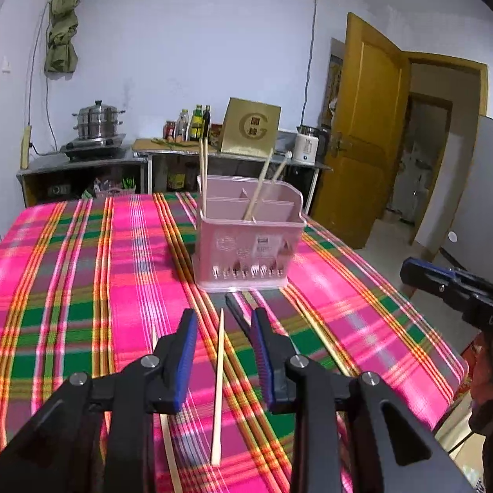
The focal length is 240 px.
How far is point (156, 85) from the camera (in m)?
1.237
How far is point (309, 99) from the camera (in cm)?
151.1
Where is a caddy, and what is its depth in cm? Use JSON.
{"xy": [250, 242], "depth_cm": 31.5}
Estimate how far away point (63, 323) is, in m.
0.248
